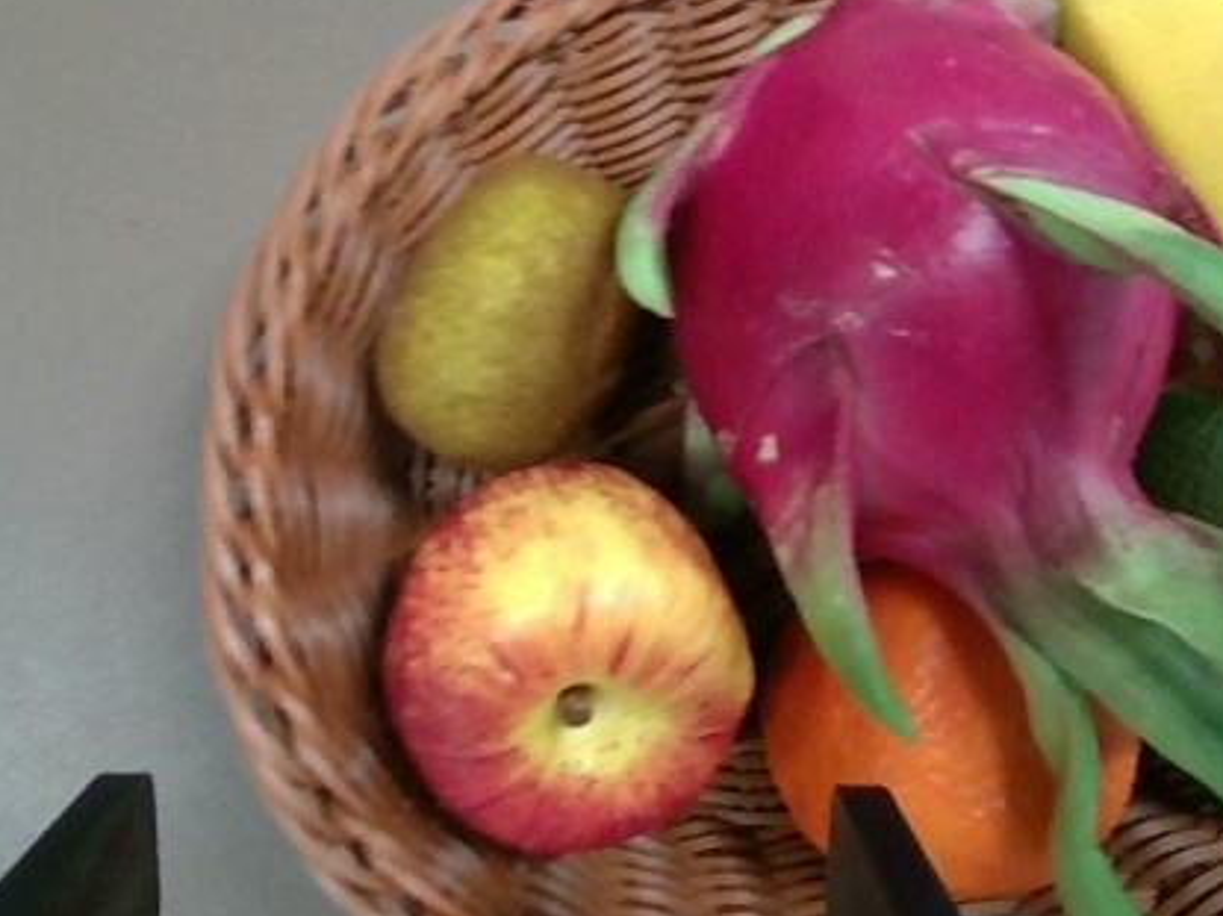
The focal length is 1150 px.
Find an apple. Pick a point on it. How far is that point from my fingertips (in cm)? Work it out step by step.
Where the fingertips would meet: at (494, 851), depth ≈ 16.4 cm
Apple: at (567, 664), depth ≈ 20.1 cm
Forward = object depth − fingertip depth = 20.1 − 16.4 = 3.7 cm
Right of the fingertips ≈ 1.1 cm
Down from the fingertips ≈ -1.9 cm
Distance = √(forward² + right² + down²) = √(3.7² + 1.1² + (-1.9)²) = 4.3 cm
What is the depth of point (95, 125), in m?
0.29
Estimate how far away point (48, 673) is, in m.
0.28
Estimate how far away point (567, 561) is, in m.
0.20
